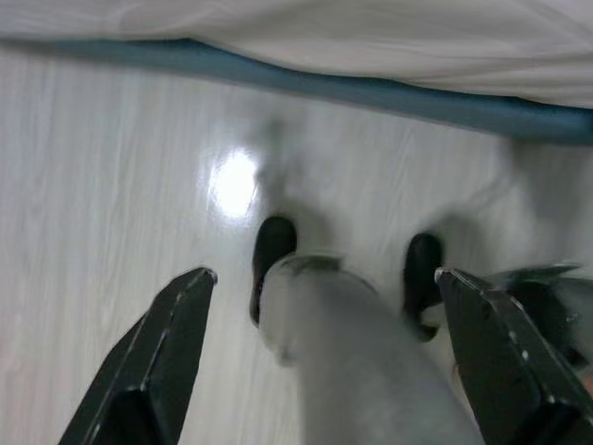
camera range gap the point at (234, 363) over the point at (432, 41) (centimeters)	39.2
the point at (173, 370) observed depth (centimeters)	7.4
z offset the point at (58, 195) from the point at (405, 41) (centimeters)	34.2
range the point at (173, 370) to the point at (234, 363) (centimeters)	61.9
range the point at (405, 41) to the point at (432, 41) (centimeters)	1.8
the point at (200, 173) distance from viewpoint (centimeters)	61.7
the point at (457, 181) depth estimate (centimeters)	64.6
